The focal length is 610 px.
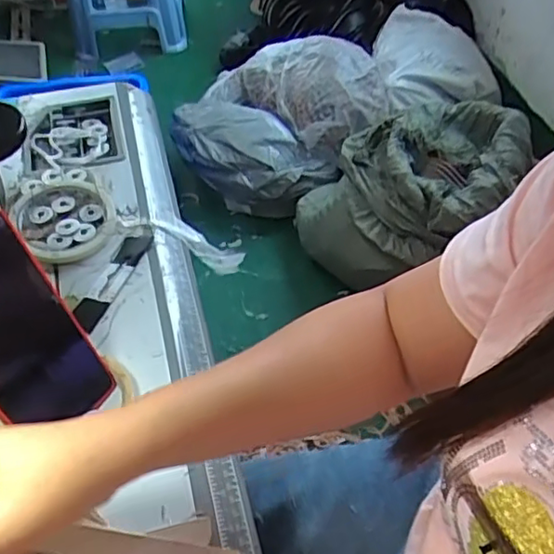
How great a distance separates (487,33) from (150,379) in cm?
159.9

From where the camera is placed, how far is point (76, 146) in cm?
64.8

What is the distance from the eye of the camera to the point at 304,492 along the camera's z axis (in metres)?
0.53

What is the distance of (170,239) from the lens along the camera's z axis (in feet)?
1.90

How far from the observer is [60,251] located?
1.789 feet

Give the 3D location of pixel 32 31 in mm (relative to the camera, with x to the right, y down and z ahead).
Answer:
(-922, -925, 2337)

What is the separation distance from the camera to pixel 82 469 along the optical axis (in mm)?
269

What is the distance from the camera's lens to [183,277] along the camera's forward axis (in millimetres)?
555

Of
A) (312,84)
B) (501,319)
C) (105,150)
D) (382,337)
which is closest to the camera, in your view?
(501,319)

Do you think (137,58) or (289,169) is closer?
(289,169)

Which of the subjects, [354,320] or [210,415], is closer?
[210,415]

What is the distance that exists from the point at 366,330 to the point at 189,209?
136.1 cm

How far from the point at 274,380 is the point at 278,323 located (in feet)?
3.84

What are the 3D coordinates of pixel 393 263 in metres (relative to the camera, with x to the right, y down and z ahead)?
(0.255, -0.029, 1.317)

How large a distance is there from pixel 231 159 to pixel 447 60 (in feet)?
2.06

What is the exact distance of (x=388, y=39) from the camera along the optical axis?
5.569 feet

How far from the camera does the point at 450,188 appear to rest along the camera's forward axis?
1.15m

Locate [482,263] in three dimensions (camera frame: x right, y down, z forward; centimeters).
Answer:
(11.1, -0.7, 32.4)

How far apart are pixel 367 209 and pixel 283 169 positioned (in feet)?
1.12

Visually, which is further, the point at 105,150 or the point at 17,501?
the point at 105,150

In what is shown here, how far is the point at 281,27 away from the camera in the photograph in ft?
5.97

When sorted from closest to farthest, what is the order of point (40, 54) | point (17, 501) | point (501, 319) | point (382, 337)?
point (17, 501) < point (501, 319) < point (382, 337) < point (40, 54)

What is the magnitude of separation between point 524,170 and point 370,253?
34.4 cm
